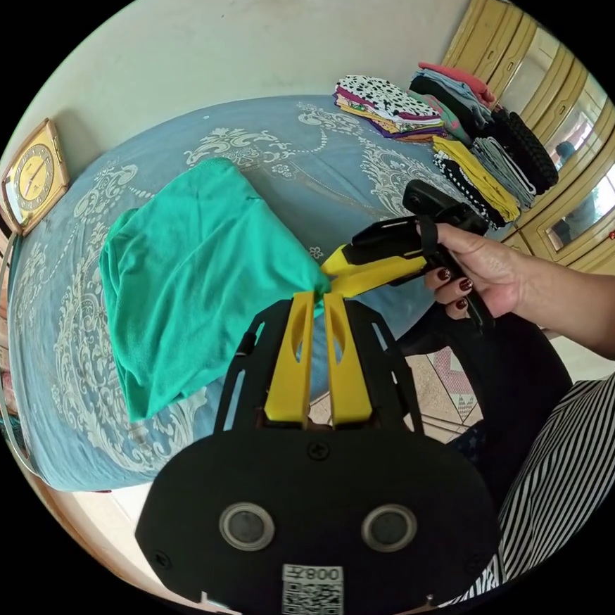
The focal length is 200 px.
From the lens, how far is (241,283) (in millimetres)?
358

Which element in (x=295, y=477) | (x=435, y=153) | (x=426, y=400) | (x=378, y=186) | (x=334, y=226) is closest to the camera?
(x=295, y=477)

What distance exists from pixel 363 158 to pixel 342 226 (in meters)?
0.419

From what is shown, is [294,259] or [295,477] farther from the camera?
[294,259]

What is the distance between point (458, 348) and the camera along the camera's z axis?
472 millimetres

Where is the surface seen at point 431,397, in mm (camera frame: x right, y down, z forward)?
(875, 648, 1157)

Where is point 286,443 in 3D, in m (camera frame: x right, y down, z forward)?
(-0.007, 0.040, 0.051)

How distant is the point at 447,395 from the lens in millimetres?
1160

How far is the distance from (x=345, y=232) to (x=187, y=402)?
0.524 m

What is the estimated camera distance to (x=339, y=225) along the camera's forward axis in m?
0.491

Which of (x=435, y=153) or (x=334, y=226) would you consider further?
(x=435, y=153)

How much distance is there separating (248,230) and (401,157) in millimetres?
817

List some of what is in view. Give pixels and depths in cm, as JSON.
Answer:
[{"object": "cyan long sleeve", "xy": [190, 274], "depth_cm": 34.4}, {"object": "blue bedspread", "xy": [371, 169], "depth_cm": 61.2}]

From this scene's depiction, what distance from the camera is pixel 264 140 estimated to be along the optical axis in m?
0.606

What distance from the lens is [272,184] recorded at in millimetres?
517

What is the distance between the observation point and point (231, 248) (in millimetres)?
383

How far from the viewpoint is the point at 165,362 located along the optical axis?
0.945 feet

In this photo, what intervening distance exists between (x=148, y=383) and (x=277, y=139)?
887mm
